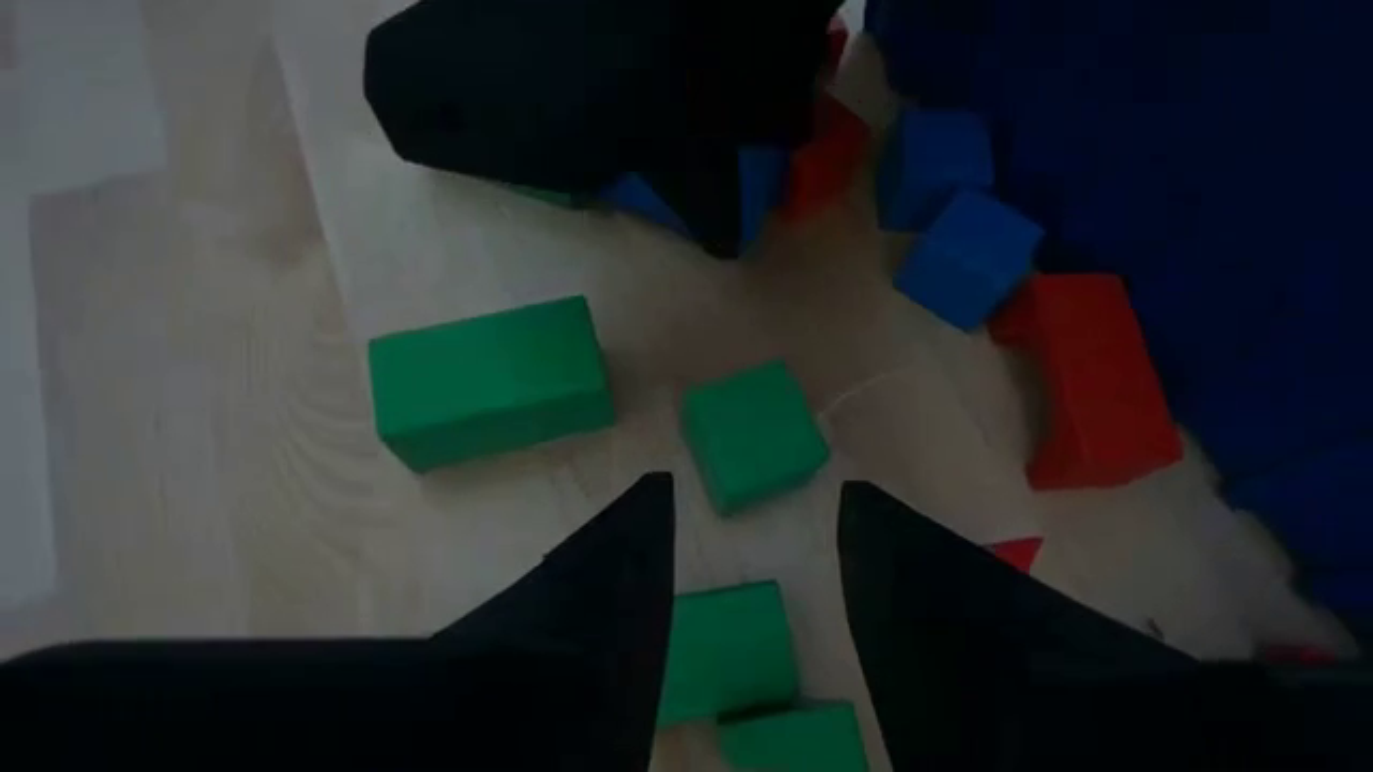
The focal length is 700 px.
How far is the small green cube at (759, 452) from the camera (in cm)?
19.2
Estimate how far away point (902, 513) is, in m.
0.091
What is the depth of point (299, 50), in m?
0.263
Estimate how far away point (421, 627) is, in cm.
18.5
